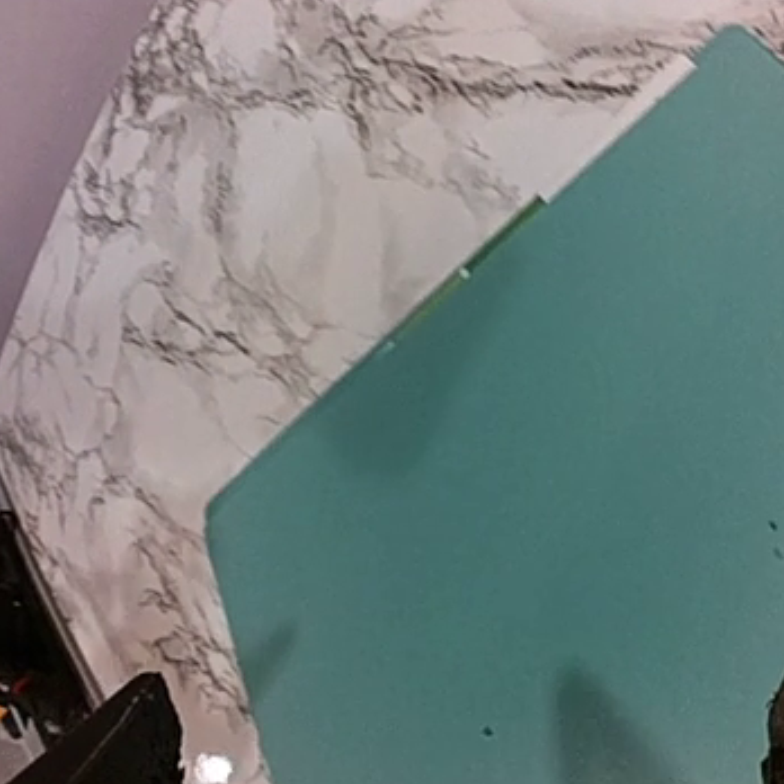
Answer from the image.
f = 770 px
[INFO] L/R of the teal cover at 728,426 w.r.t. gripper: Right.
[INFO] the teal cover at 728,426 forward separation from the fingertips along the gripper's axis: 11.6 cm.
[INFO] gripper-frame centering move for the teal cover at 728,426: Right: 7.5 cm; down: 2.8 cm.
